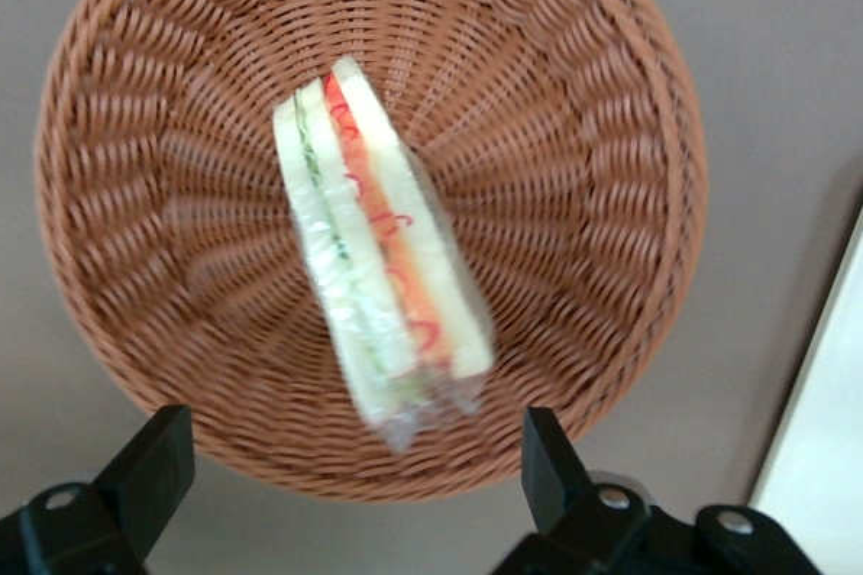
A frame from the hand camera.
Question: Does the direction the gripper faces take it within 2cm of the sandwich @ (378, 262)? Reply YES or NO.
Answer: NO.

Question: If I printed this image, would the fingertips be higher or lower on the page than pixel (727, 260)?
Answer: Lower.

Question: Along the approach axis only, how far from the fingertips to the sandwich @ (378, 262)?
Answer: Approximately 0.047m.

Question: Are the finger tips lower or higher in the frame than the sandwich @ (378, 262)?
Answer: Lower.

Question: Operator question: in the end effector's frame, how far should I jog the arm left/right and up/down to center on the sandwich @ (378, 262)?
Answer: Right: 0.003m, up: 0.035m.

